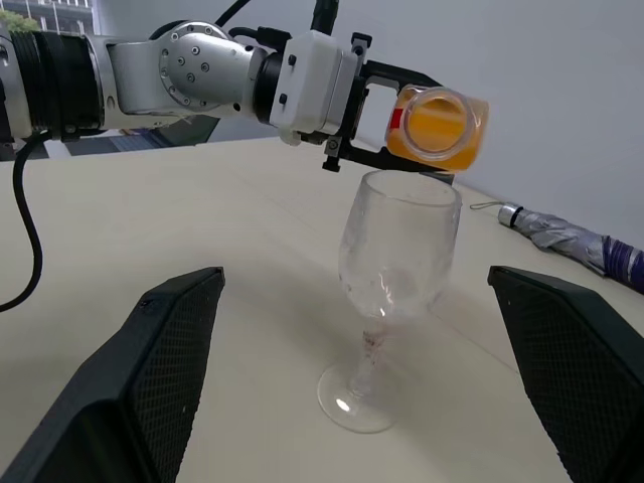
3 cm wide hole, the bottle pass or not Nope.
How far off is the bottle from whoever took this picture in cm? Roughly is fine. 22 cm.
